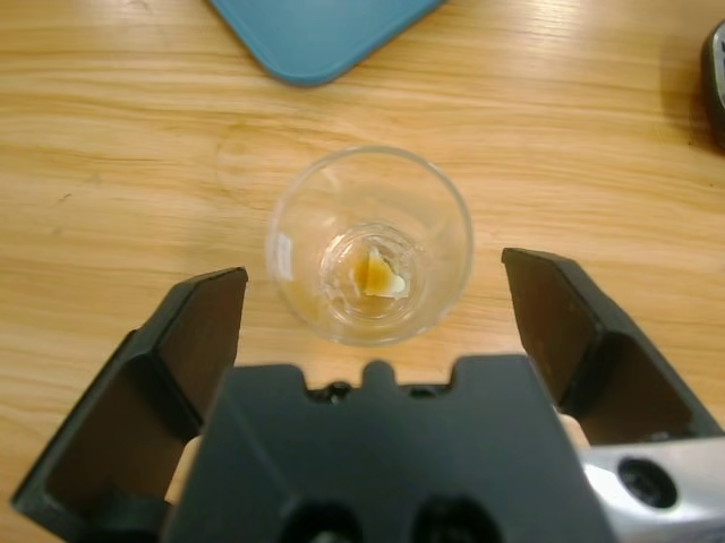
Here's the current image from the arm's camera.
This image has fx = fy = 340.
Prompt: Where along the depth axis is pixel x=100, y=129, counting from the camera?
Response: The camera is 21.4 cm from pixel x=100, y=129.

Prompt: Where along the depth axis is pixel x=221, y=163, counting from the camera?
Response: The camera is 21.0 cm from pixel x=221, y=163.

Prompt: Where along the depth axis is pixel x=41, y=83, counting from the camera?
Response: The camera is 21.8 cm from pixel x=41, y=83.

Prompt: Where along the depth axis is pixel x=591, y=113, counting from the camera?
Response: The camera is 20.5 cm from pixel x=591, y=113.

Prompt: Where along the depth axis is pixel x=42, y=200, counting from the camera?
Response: The camera is 21.0 cm from pixel x=42, y=200.

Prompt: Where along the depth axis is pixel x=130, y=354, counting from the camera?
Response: The camera is 7.1 cm from pixel x=130, y=354.

